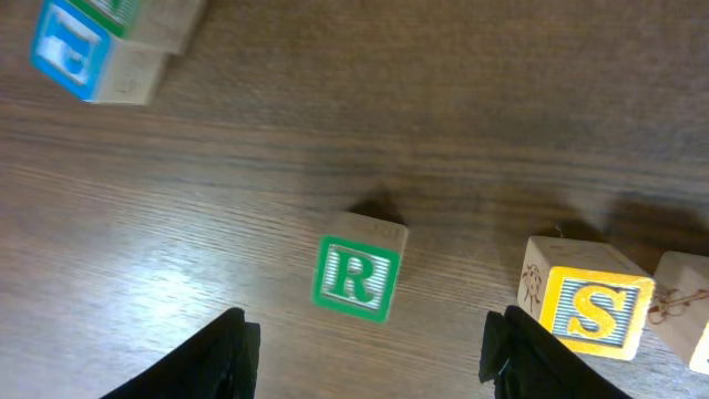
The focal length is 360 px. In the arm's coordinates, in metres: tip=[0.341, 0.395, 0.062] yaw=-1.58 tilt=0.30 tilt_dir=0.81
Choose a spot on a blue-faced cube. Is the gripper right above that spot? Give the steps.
Blue-faced cube: pixel (104, 68)
Going straight down, the gripper lands at: (374, 272)
Gap right in the image ≈ -0.104 m
Gap up in the image ≈ 0.074 m
Image right, in the arm's axes = (cos(yaw), sin(yaw)) = (cos(-1.58), sin(-1.58)) = (-0.009, -1.000)
Image up, in the arm's axes = (-sin(yaw), cos(yaw)) = (1.000, -0.009)
Move = gap right × image right + gap up × image up = -0.104 × (-0.009, -1.000) + 0.074 × (1.000, -0.009) = (0.075, 0.103) m
Target = tip + move = (0.341, 0.395) + (0.075, 0.103) = (0.416, 0.498) m
Distance to move = √(0.075² + 0.103²) = 0.127 m
Lined up (within 0.02 m)? 0.127 ≥ 0.02, so no
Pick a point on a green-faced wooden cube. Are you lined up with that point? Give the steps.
Green-faced wooden cube: pixel (362, 244)
Going straight down, the gripper lands at: (374, 272)
Gap right in the image ≈ -0.004 m
Gap up in the image ≈ 0.011 m
Image right, in the arm's axes = (cos(yaw), sin(yaw)) = (cos(-1.58), sin(-1.58)) = (-0.009, -1.000)
Image up, in the arm's axes = (-sin(yaw), cos(yaw)) = (1.000, -0.009)
Move = gap right × image right + gap up × image up = -0.004 × (-0.009, -1.000) + 0.011 × (1.000, -0.009) = (0.011, 0.004) m
Target = tip + move = (0.341, 0.395) + (0.011, 0.004) = (0.352, 0.399) m
Distance to move = √(0.011² + 0.004²) = 0.012 m
Lined up (within 0.02 m)? 0.012 < 0.02, so yes
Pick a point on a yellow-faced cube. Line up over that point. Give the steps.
Yellow-faced cube: pixel (584, 294)
Going straight down, the gripper lands at: (374, 272)
Gap right in the image ≈ 0.069 m
Gap up in the image ≈ 0.000 m
Image right, in the arm's axes = (cos(yaw), sin(yaw)) = (cos(-1.58), sin(-1.58)) = (-0.009, -1.000)
Image up, in the arm's axes = (-sin(yaw), cos(yaw)) = (1.000, -0.009)
Move = gap right × image right + gap up × image up = 0.069 × (-0.009, -1.000) + 0.000 × (1.000, -0.009) = (-0.001, -0.069) m
Target = tip + move = (0.341, 0.395) + (-0.001, -0.069) = (0.340, 0.326) m
Distance to move = √((-0.001)² + (-0.069)²) = 0.069 m
Lined up to begin with (within 0.02 m)? 0.069 ≥ 0.02, so no
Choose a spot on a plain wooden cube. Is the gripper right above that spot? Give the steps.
Plain wooden cube: pixel (678, 315)
Going straight down, the gripper lands at: (374, 272)
Gap right in the image ≈ 0.103 m
Gap up in the image ≈ -0.010 m
Image right, in the arm's axes = (cos(yaw), sin(yaw)) = (cos(-1.58), sin(-1.58)) = (-0.009, -1.000)
Image up, in the arm's axes = (-sin(yaw), cos(yaw)) = (1.000, -0.009)
Move = gap right × image right + gap up × image up = 0.103 × (-0.009, -1.000) + (-0.010) × (1.000, -0.009) = (-0.011, -0.103) m
Target = tip + move = (0.341, 0.395) + (-0.011, -0.103) = (0.330, 0.292) m
Distance to move = √((-0.011)² + (-0.103)²) = 0.104 m
Lined up (within 0.02 m)? 0.104 ≥ 0.02, so no
